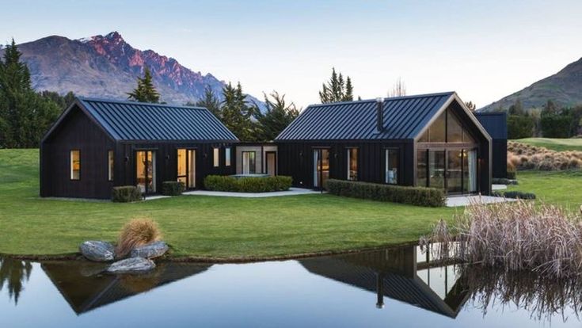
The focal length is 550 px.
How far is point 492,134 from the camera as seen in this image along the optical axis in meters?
31.0

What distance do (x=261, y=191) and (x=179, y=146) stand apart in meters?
4.23

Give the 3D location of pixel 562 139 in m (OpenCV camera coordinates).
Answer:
(26.51, -2.36, 53.53)

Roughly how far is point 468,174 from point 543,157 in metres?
19.1

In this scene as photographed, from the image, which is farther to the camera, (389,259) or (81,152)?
(81,152)

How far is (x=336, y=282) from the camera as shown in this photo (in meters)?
9.41

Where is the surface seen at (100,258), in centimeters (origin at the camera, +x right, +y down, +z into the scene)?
(-370, 183, 1062)

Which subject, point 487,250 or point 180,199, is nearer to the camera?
point 487,250

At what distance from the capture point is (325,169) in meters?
25.8

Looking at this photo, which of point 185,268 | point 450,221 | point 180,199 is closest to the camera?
point 185,268

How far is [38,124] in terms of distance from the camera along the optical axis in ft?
151

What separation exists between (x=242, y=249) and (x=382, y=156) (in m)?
12.3

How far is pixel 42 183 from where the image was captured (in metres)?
23.2

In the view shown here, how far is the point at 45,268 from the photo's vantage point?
10.3 meters

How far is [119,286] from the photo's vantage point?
9.12m

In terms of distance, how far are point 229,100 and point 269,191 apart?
2096 cm

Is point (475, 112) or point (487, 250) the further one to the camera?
point (475, 112)

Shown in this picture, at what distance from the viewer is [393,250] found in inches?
461

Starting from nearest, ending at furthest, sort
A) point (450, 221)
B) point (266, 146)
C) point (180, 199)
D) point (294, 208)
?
point (450, 221) < point (294, 208) < point (180, 199) < point (266, 146)

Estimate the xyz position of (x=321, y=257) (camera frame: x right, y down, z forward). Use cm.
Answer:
(61, 188, 1107)

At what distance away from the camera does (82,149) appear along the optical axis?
885 inches

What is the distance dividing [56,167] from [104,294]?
1637cm

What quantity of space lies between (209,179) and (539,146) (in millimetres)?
34954
